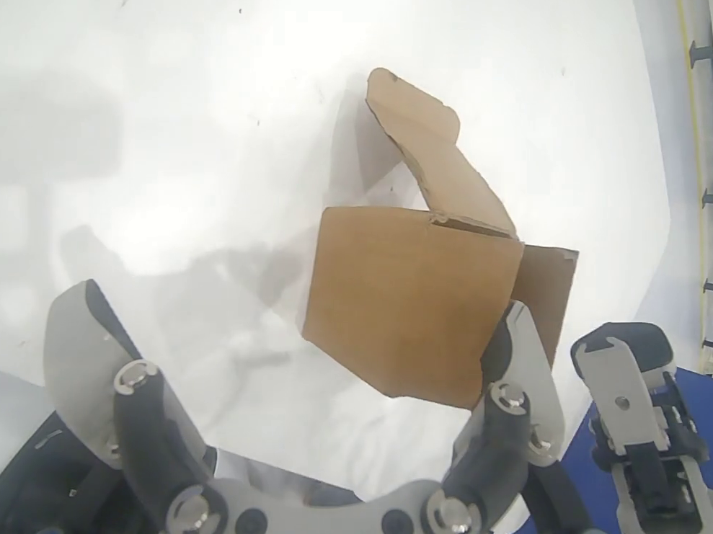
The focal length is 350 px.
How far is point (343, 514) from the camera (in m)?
0.060
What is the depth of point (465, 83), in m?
0.247
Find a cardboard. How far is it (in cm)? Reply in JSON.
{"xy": [411, 294], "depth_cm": 14.3}
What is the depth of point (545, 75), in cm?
29.7
